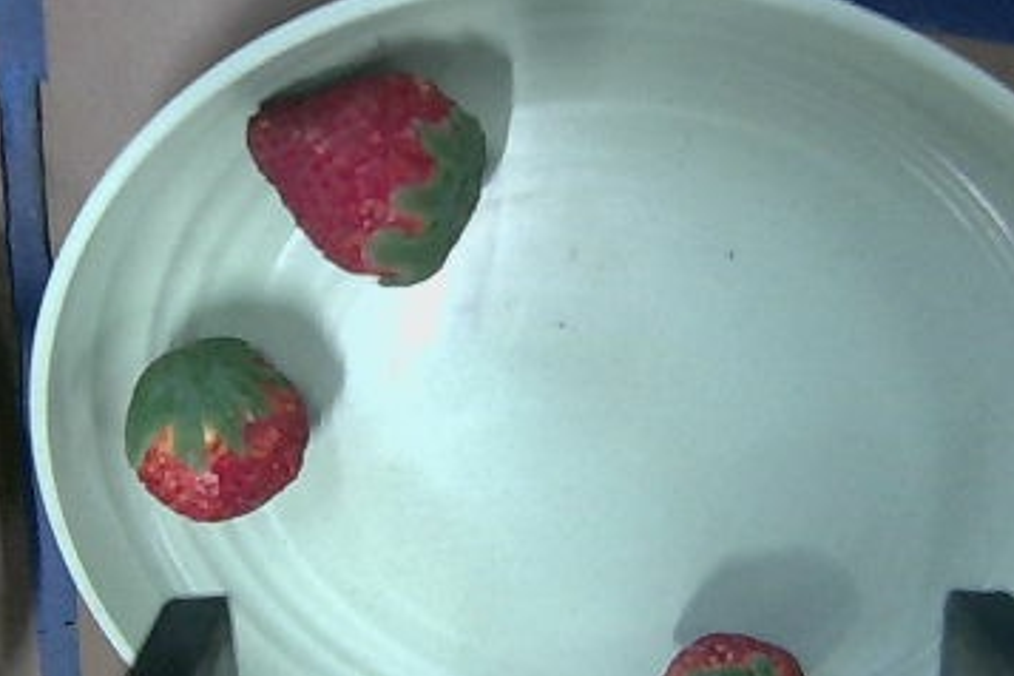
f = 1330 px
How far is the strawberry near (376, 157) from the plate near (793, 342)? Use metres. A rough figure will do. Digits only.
0.08
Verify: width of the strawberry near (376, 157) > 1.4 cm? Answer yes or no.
Yes.
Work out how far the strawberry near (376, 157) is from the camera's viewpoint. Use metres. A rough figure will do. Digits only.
0.19
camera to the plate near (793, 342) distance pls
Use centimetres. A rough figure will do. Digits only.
22
